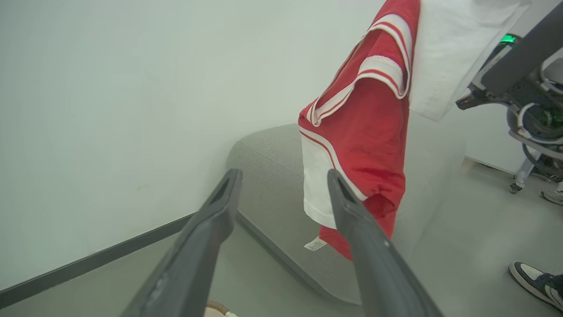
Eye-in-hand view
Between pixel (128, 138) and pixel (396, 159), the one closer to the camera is pixel (396, 159).
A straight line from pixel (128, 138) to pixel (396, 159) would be 570 millimeters long.
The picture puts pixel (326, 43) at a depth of 847 millimeters.
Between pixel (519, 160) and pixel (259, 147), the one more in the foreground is pixel (259, 147).
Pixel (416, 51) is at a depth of 191 millimeters.
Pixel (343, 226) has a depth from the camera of 91 millimeters.
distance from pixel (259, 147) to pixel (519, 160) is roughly 1729 millimeters
